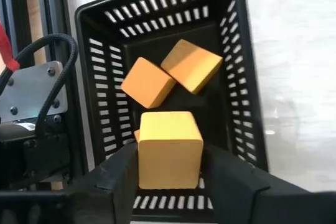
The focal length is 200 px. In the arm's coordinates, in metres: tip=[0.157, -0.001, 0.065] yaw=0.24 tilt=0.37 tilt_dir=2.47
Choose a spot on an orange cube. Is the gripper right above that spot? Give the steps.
Orange cube: pixel (170, 149)
Where the gripper would land: (170, 148)
Gap right in the picture ≈ 0.002 m
Gap up in the picture ≈ 0.005 m
Picture right, in the arm's axes = (cos(yaw), sin(yaw)) = (cos(0.24), sin(0.24)) = (0.971, 0.238)
Picture up, in the arm's axes = (-sin(yaw), cos(yaw)) = (-0.238, 0.971)
Move = gap right × picture right + gap up × picture up = 0.002 × (0.971, 0.238) + 0.005 × (-0.238, 0.971) = (0.001, 0.005) m
Target = tip + move = (0.157, -0.001) + (0.001, 0.005) = (0.158, 0.004) m
Distance to move = √(0.001² + 0.005²) = 0.005 m
Lined up (within 0.02 m)? 0.005 < 0.02, so yes
